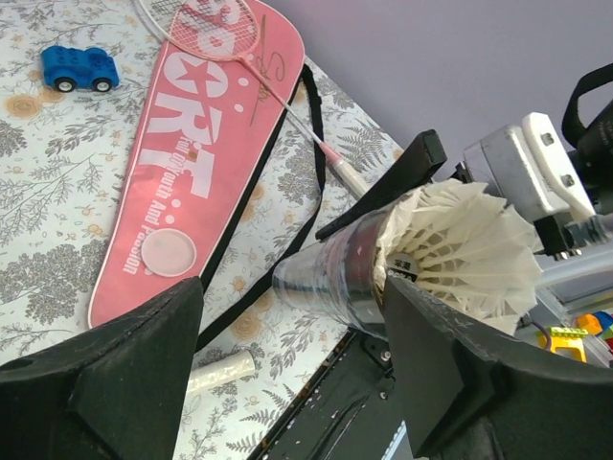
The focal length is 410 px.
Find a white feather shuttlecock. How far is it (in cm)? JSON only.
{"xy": [456, 227], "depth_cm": 16.5}
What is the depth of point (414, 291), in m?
0.122
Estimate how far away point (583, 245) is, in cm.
16.6
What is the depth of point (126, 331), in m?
0.091
